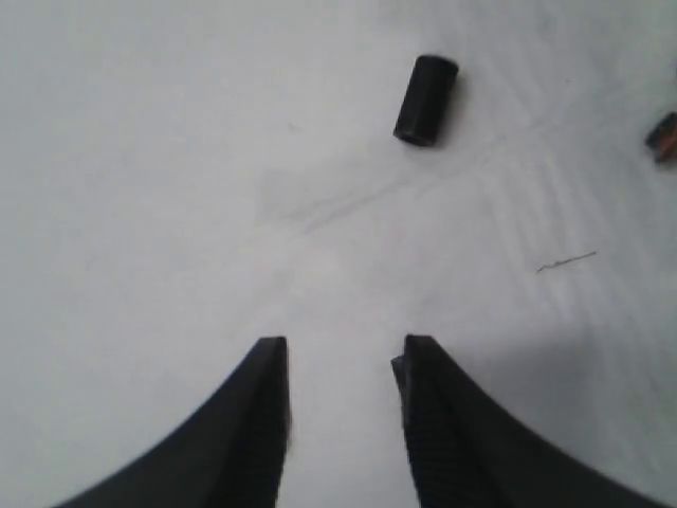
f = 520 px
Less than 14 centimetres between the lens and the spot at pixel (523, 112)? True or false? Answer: False.
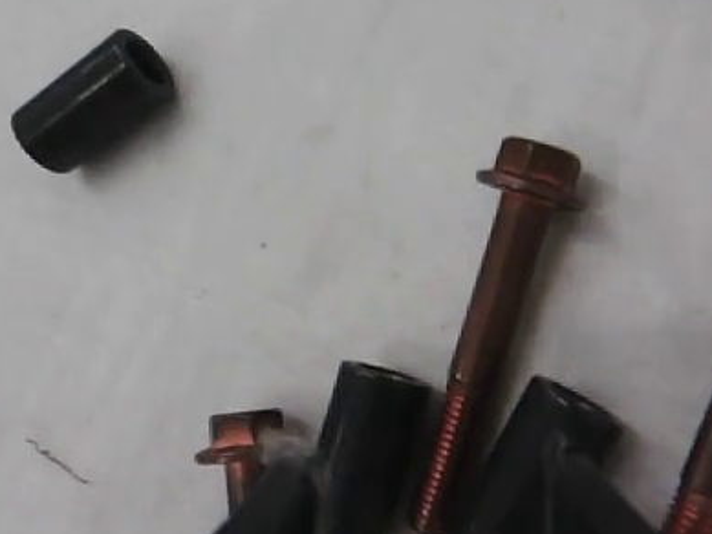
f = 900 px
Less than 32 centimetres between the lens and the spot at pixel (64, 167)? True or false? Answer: True.
